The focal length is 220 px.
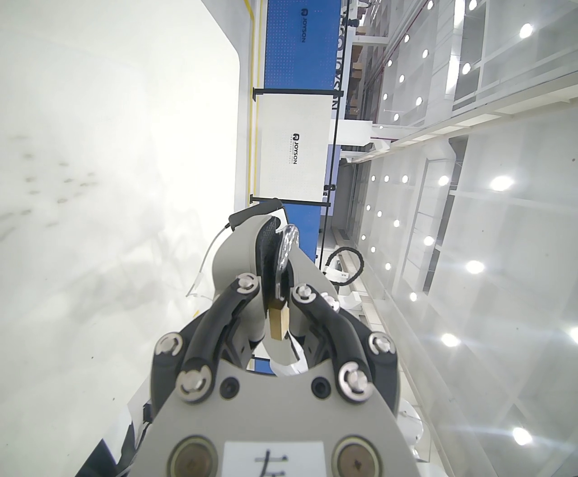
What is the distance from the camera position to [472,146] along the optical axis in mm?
4001

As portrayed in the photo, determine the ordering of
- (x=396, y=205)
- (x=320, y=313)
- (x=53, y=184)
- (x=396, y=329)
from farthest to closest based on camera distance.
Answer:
1. (x=396, y=205)
2. (x=396, y=329)
3. (x=53, y=184)
4. (x=320, y=313)

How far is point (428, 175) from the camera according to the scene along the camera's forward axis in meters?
5.139

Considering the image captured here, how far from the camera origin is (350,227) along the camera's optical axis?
7.757m

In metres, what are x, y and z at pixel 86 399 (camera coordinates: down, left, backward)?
(0.185, 0.223, -0.227)

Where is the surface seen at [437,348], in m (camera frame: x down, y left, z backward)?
(2.354, -3.366, -4.457)

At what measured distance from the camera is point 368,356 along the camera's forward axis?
7.0 centimetres

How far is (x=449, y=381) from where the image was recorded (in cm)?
409.4

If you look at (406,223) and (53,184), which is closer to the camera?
(53,184)

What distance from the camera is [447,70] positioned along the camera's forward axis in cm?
396.3

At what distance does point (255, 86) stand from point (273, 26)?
64.1cm

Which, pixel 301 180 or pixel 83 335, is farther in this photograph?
pixel 301 180

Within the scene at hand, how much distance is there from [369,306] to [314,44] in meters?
6.288

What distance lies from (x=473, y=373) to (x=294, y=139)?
508.9 centimetres

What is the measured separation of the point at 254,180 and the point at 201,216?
8.356ft

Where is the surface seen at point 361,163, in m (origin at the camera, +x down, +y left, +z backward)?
(-2.601, -2.786, -7.424)

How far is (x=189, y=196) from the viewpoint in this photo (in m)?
0.392

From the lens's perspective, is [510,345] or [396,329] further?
[396,329]

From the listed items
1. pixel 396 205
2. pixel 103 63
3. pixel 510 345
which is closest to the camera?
pixel 103 63

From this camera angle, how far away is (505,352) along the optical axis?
3.216 metres

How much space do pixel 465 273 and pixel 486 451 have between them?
10.124 feet

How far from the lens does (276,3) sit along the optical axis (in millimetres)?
2228

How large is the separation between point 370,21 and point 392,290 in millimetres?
7509
